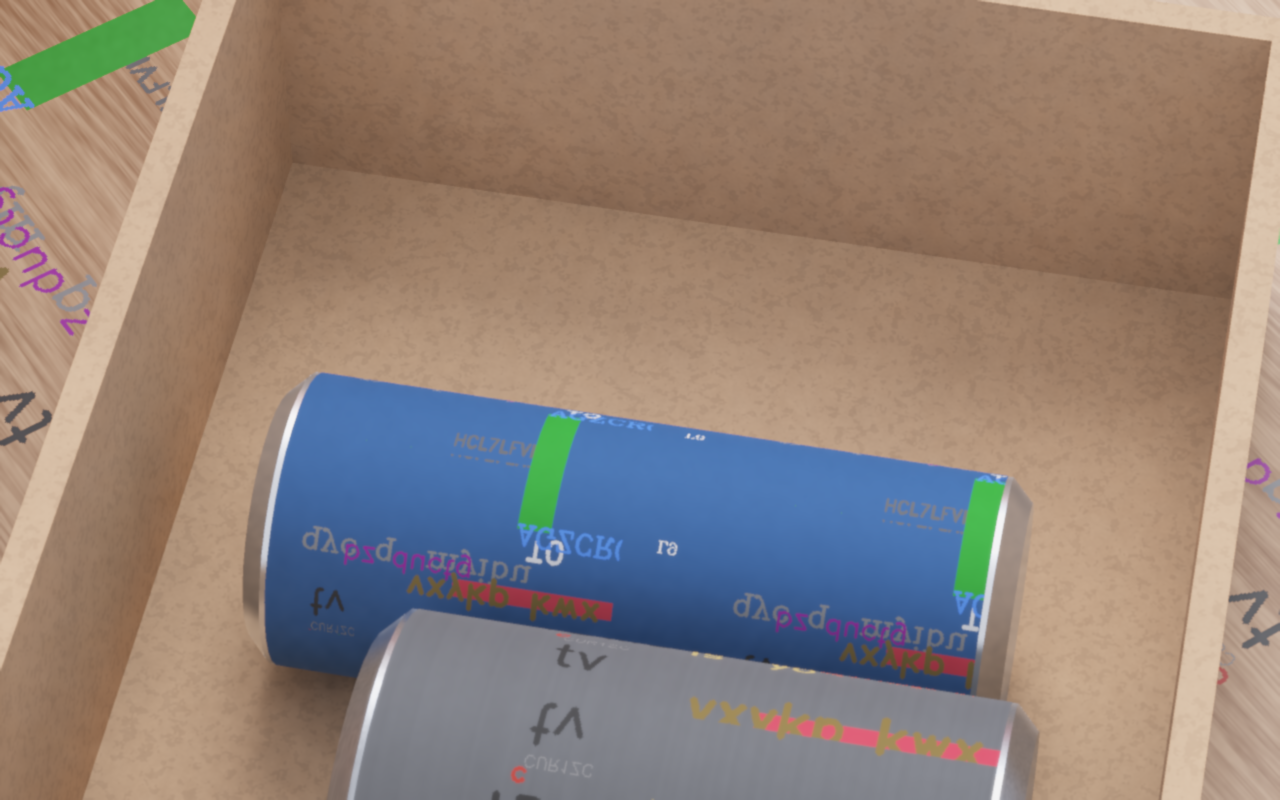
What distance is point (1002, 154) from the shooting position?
2.823ft

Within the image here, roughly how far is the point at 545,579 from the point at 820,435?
3.81 inches

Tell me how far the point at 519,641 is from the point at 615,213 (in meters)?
0.171

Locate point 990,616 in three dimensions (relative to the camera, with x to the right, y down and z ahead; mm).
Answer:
(60, 37, 770)

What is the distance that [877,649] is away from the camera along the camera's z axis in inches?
30.39

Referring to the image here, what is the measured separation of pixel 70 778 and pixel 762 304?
173 mm

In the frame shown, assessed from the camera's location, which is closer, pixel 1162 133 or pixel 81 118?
pixel 1162 133

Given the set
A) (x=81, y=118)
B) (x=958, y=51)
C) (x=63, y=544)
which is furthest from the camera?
(x=81, y=118)

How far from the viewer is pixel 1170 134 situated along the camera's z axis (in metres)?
0.848

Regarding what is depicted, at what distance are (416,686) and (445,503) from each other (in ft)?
0.197

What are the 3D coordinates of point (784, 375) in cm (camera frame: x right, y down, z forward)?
(2.8, -0.5, 86.7)

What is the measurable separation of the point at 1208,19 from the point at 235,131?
0.182 meters

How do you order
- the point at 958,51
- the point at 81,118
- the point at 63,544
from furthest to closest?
the point at 81,118, the point at 958,51, the point at 63,544

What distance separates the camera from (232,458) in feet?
2.801

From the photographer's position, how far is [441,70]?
873 millimetres

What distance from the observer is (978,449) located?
0.855 m

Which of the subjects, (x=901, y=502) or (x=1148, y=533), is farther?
(x=1148, y=533)

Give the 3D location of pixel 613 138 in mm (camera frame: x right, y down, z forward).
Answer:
(-5, -51, 878)

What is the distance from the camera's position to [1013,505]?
30.81 inches

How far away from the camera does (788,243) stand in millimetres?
888

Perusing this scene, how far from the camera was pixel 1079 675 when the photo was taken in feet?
2.696

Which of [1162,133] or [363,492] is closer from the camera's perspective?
[363,492]

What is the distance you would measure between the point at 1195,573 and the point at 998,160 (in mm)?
140
